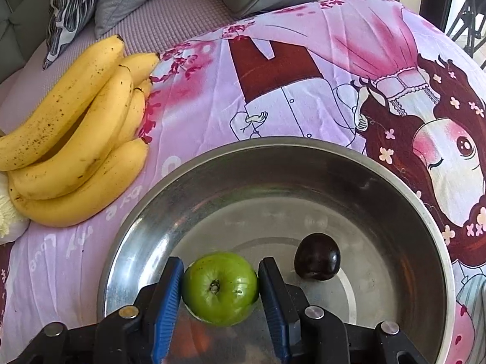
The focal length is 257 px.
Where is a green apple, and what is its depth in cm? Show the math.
Position in the image: (220, 288)
Edge pixels: (182, 288), (258, 290)
Apparent size = sqrt((258 - 182)**2 + (290 - 288)**2) = 76 px
True size ~ 3.3 cm
Distance = focal length * true size / apparent size = 257 * 3.3 / 76 = 11.2 cm
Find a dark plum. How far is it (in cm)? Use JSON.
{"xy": [317, 256], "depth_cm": 14.0}
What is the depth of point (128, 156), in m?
0.225
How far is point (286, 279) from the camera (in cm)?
16.3
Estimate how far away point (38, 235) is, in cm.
24.6
